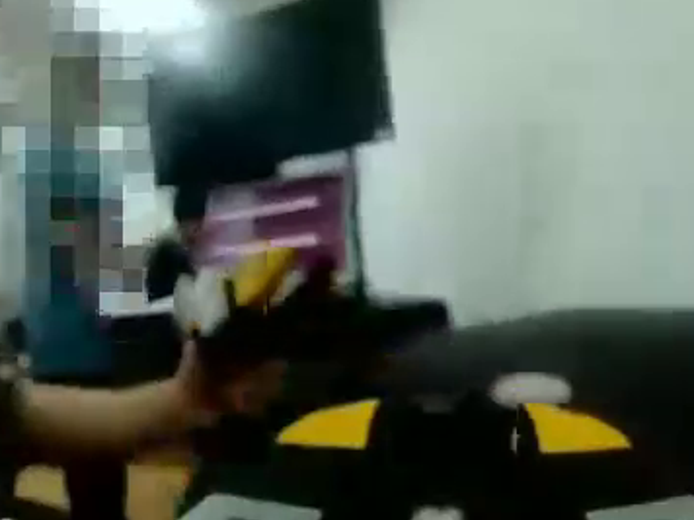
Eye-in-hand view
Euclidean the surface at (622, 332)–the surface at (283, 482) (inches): 23.0
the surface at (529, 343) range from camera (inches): 21.9
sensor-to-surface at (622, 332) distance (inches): 19.3
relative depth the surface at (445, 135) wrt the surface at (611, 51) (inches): 29.4
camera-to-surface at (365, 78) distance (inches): 28.9
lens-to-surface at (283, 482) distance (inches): 2.8
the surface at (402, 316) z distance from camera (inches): 55.1
